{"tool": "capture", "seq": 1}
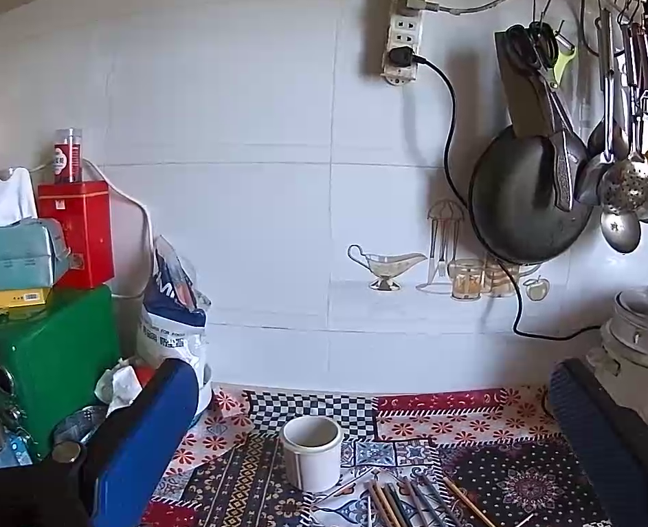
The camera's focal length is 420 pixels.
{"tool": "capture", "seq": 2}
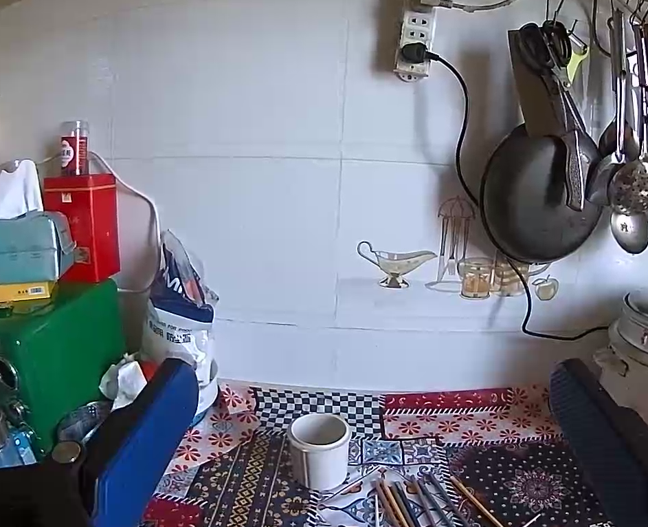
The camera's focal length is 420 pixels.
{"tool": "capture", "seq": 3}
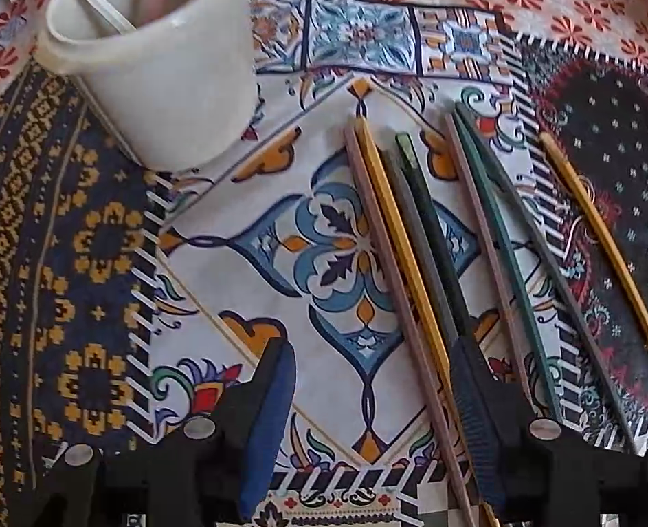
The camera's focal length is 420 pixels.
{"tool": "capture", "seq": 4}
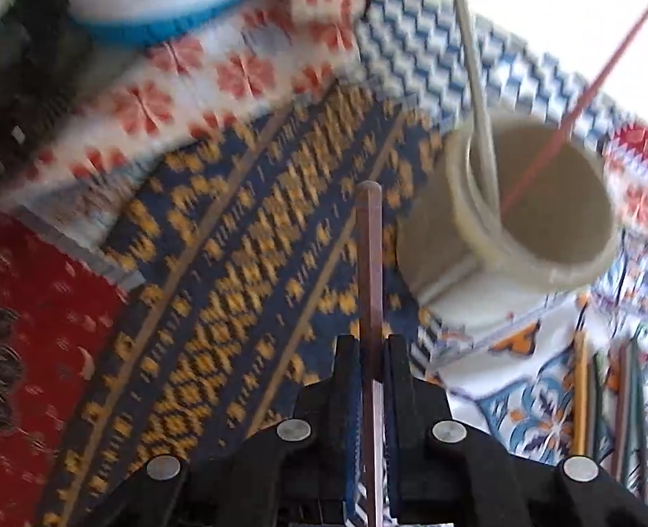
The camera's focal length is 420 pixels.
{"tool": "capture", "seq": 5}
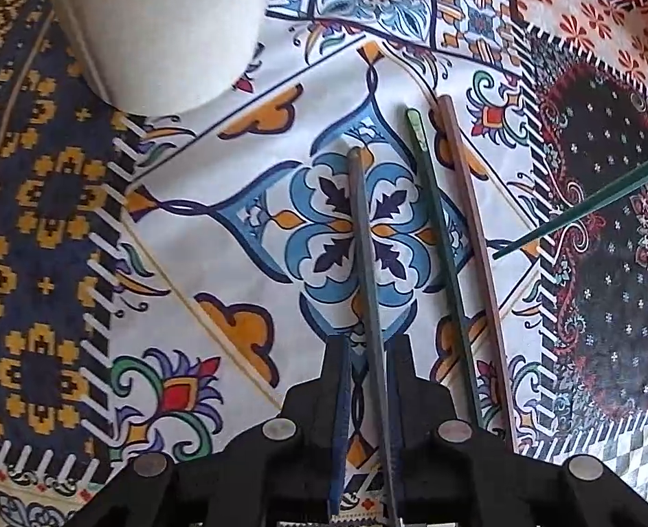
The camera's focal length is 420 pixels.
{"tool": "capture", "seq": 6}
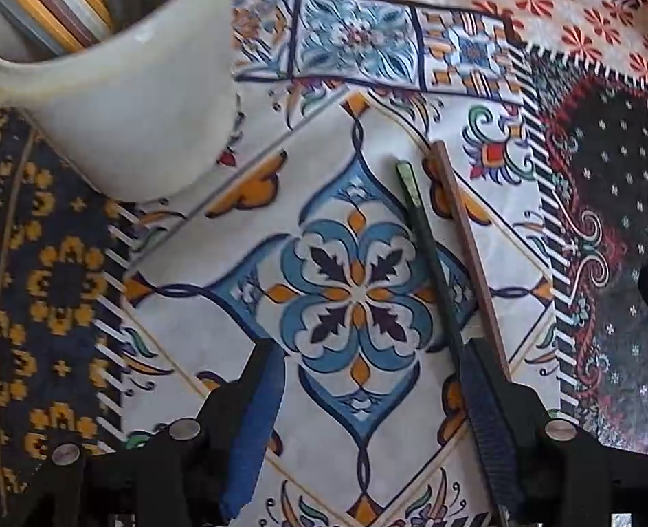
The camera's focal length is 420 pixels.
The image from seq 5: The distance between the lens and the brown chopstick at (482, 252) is 18.3 centimetres.
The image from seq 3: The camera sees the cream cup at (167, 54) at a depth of 12.7 centimetres.
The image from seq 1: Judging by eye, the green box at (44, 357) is 53.9 centimetres from the camera.
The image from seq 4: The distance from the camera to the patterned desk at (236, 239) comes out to 23.4 centimetres.
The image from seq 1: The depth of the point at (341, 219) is 71.6 centimetres.
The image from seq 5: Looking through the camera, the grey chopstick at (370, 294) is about 16.9 centimetres away.
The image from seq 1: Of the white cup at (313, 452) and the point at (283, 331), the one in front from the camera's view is the white cup at (313, 452).
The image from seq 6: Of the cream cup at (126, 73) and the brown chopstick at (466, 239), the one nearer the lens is the cream cup.
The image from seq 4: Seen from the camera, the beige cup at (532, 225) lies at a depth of 20.3 centimetres.
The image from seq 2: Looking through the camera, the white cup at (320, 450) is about 55.0 centimetres away.
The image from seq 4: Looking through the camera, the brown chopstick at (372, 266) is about 11.7 centimetres away.
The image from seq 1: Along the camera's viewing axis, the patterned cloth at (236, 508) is 53.8 centimetres out.
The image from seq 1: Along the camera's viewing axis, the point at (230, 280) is 76.2 centimetres out.
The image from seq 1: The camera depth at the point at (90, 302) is 66.9 centimetres.
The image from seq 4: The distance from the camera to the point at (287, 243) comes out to 23.7 centimetres.
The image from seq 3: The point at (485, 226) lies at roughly 19.6 centimetres from the camera.
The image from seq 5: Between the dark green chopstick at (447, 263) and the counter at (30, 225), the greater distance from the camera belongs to the dark green chopstick.
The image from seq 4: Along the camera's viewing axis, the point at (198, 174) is 24.4 centimetres out.
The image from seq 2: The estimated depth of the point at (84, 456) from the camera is 7.6 centimetres.
